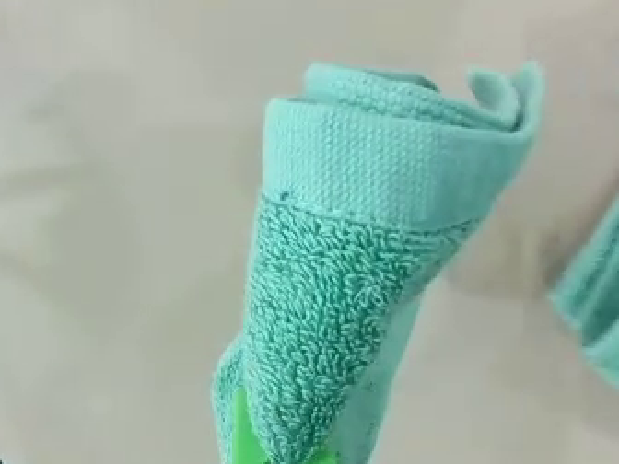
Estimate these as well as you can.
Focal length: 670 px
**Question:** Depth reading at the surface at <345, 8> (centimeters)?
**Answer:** 39.5cm

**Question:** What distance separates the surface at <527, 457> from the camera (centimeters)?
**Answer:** 36.9cm

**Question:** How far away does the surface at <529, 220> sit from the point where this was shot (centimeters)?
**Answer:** 36.0cm

